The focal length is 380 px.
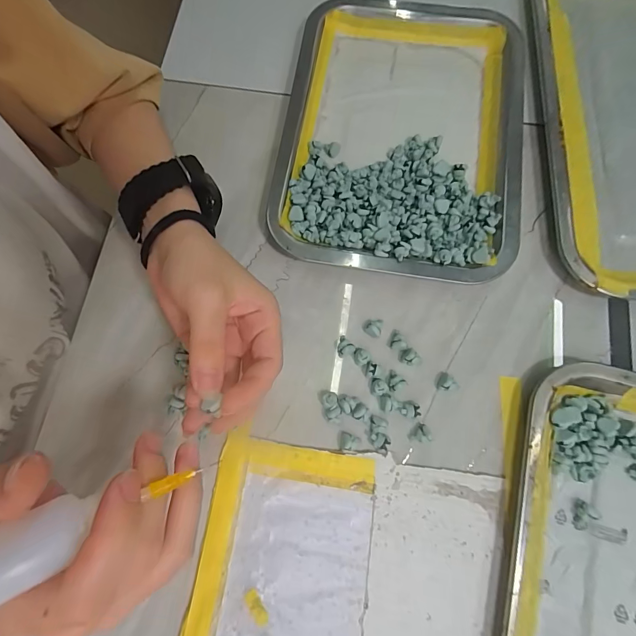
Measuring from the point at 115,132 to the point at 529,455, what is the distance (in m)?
0.369

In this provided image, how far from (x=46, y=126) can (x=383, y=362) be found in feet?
0.945

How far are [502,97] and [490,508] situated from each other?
1.102ft

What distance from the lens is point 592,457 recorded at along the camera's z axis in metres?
0.267

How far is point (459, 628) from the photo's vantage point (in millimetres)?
245

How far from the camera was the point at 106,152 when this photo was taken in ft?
0.926

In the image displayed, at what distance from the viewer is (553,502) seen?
26.6 centimetres

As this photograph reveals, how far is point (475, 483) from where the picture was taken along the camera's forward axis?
10.51 inches

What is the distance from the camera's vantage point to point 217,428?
200 millimetres

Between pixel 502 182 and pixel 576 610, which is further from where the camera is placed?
pixel 502 182

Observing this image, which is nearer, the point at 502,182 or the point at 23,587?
the point at 23,587

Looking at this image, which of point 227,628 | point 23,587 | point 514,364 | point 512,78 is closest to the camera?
point 23,587

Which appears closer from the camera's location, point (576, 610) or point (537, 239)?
point (576, 610)

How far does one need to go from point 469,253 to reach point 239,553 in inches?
10.48

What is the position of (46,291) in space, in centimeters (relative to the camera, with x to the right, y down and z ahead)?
(-18.6, -1.9, 25.0)

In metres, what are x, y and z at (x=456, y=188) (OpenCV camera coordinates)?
(0.110, -0.104, 0.305)

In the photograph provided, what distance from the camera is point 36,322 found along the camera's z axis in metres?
0.241

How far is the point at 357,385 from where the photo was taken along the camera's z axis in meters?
0.284

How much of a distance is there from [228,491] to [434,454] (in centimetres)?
14.5

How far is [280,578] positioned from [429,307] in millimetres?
214

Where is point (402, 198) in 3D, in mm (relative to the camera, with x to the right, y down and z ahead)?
(68, -98, 309)

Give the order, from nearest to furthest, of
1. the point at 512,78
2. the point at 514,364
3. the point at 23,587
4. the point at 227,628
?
the point at 23,587 → the point at 227,628 → the point at 514,364 → the point at 512,78

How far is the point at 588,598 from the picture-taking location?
25.3cm
